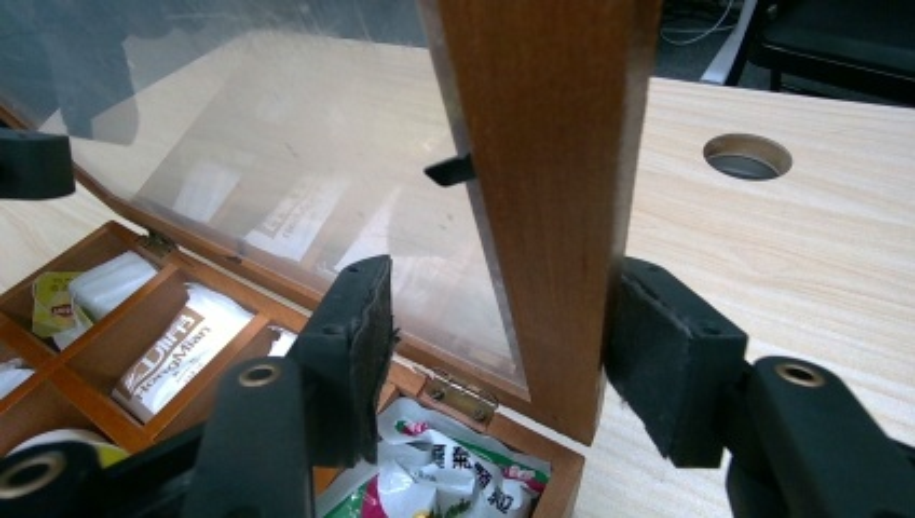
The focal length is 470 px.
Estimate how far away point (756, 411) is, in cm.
6.2
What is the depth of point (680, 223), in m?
0.26
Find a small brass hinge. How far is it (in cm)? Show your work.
Position in the image: (456, 393)
Edge pixels: (428, 381), (494, 414)
Size in pixels = √((494 − 428)² + (414 − 381)²) = 74 px
Real size ≈ 2.4 cm
Depth = focal length × real size ÷ size in pixels = 470 × 2.4 ÷ 74 = 15.2 cm
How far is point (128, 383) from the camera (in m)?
0.20
